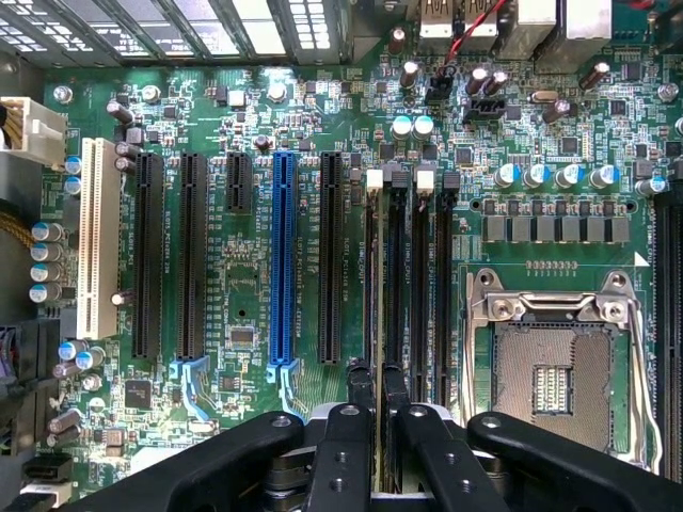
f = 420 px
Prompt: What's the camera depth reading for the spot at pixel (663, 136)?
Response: around 18.0 centimetres

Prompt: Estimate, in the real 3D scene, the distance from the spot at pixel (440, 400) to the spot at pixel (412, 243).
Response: around 6.8 centimetres

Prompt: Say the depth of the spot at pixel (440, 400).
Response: around 17.8 centimetres

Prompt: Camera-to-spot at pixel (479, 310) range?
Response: around 17.9 centimetres

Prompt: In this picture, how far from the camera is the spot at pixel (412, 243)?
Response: around 18.2 centimetres

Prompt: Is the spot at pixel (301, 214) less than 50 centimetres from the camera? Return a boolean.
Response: true

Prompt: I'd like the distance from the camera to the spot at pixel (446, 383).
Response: around 17.9 centimetres

